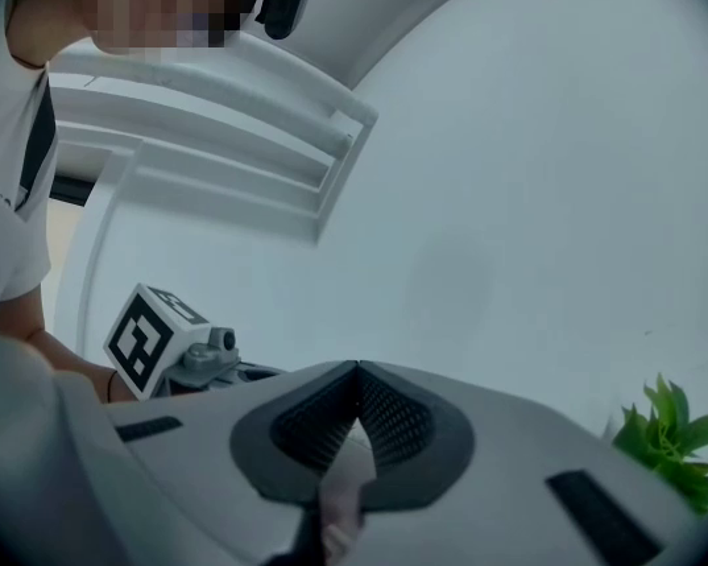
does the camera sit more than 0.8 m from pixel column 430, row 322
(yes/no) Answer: no
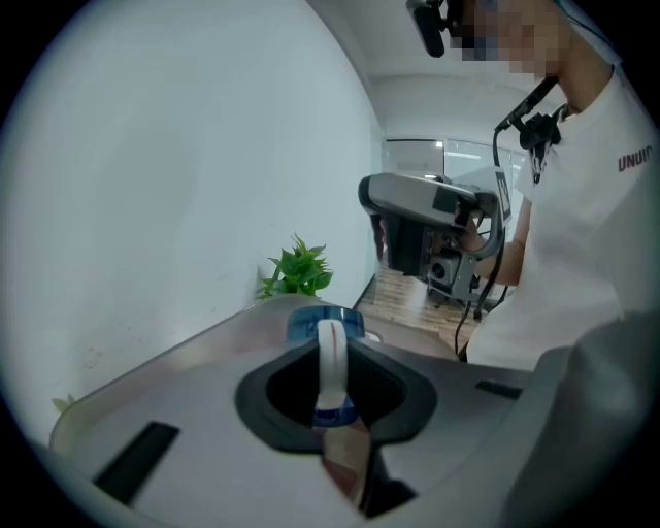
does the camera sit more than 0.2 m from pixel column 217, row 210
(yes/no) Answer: yes
